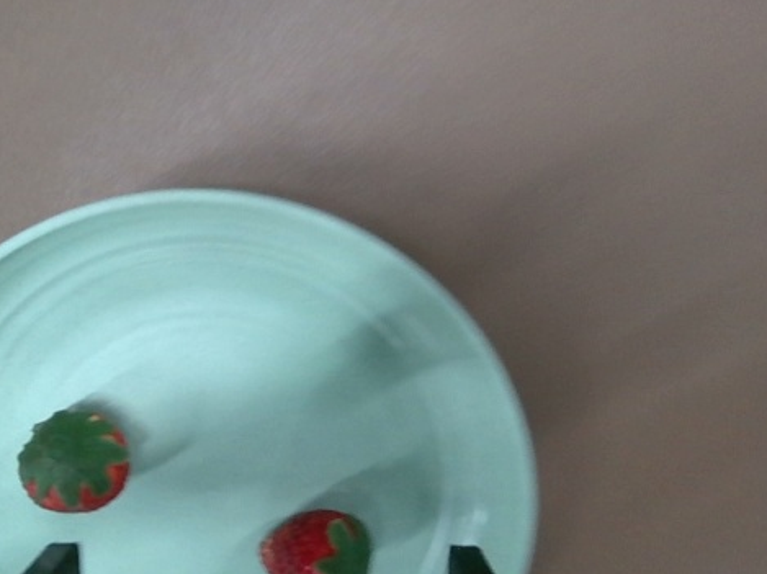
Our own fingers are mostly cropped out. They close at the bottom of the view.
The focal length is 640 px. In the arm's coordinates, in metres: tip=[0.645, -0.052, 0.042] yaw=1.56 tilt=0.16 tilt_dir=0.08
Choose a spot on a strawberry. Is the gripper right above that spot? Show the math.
Strawberry: at (318, 551)
Going straight down, the gripper lands at: (272, 483)
Offset right in the picture ≈ 0.014 m
Offset up in the picture ≈ -0.015 m
Picture right, in the arm's axes = (cos(yaw), sin(yaw)) = (cos(1.56), sin(1.56)) = (0.011, 1.000)
Picture up, in the arm's axes = (-sin(yaw), cos(yaw)) = (-1.000, 0.011)
Move = offset right × picture right + offset up × picture up = 0.014 × (0.011, 1.000) + (-0.015) × (-1.000, 0.011) = (0.015, 0.014) m
New position = tip + move = (0.645, -0.052) + (0.015, 0.014) = (0.660, -0.038) m
Distance to move = √(0.015² + 0.014²) = 0.021 m
Lined up (within 0.02 m)? 0.021 ≥ 0.02, so no
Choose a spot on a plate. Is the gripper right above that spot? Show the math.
Plate: at (285, 370)
Going straight down, the gripper lands at: (272, 483)
Offset right in the picture ≈ 0.005 m
Offset up in the picture ≈ 0.037 m
Picture right, in the arm's axes = (cos(yaw), sin(yaw)) = (cos(1.56), sin(1.56)) = (0.011, 1.000)
Picture up, in the arm's axes = (-sin(yaw), cos(yaw)) = (-1.000, 0.011)
Move = offset right × picture right + offset up × picture up = 0.005 × (0.011, 1.000) + 0.037 × (-1.000, 0.011) = (-0.037, 0.005) m
New position = tip + move = (0.645, -0.052) + (-0.037, 0.005) = (0.608, -0.047) m
Distance to move = √((-0.037)² + 0.005²) = 0.037 m
Lined up (within 0.02 m)? 0.037 ≥ 0.02, so no
